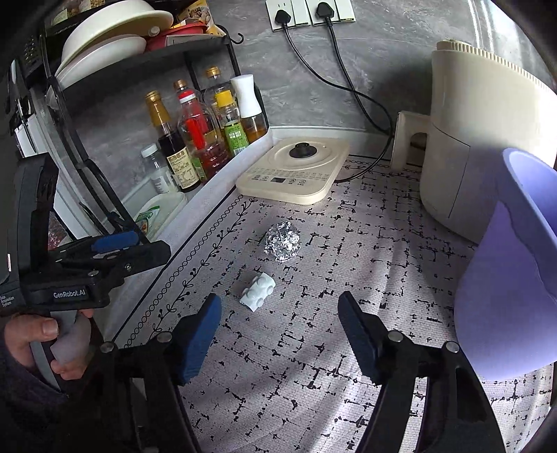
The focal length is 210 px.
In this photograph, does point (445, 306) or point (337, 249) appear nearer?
point (445, 306)

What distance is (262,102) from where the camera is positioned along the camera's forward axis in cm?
43.5

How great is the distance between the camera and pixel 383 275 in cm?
22.5

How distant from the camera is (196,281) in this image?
276 mm

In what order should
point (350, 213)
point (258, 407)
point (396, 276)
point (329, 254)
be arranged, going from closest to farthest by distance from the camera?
point (258, 407) < point (396, 276) < point (329, 254) < point (350, 213)

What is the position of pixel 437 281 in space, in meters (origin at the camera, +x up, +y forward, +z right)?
(-0.050, 0.199, 0.189)

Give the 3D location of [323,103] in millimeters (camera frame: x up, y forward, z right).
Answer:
(297, 395, 100)

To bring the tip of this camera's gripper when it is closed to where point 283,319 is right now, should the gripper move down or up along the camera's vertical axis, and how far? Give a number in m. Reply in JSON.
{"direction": "down", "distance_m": 0.050}

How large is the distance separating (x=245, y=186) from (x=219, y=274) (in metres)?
0.16

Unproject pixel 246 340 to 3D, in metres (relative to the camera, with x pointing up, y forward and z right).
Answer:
(-0.108, 0.208, -0.034)

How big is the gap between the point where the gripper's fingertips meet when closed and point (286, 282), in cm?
12.1

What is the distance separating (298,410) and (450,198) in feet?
0.97

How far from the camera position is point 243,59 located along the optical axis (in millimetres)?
375

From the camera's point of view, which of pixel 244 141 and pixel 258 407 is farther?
pixel 244 141

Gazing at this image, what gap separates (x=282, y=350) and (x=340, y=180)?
28.3 cm

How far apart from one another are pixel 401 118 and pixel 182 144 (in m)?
0.42

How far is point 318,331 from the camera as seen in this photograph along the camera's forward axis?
0.20 metres

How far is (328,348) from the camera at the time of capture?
18.4 cm

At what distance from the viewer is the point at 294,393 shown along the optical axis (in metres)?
0.16

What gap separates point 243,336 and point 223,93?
435mm

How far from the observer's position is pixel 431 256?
0.730ft

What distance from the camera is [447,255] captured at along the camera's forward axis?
216 mm

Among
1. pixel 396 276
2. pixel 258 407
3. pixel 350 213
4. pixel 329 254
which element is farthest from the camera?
pixel 350 213

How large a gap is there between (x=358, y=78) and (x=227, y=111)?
11.13 inches

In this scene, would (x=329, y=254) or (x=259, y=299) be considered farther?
(x=329, y=254)

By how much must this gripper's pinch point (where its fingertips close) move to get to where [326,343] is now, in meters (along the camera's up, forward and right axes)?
(-0.066, 0.060, 0.046)

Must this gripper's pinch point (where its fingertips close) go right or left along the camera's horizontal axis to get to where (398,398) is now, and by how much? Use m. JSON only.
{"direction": "right", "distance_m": 0.035}
